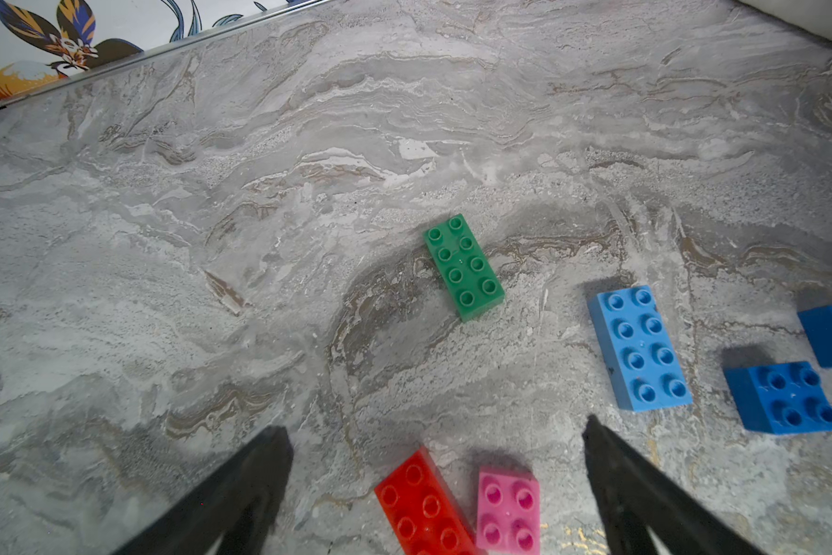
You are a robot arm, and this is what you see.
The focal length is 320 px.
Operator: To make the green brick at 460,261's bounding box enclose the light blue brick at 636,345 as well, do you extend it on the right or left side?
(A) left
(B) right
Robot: (B) right
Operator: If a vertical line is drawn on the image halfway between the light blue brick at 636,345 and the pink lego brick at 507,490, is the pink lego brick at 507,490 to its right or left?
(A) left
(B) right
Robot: (A) left
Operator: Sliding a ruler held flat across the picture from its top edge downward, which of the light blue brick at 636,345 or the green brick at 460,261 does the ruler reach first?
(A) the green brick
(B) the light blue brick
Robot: (A) the green brick
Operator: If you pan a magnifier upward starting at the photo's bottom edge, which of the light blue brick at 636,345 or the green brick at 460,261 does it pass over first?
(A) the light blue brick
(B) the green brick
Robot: (A) the light blue brick
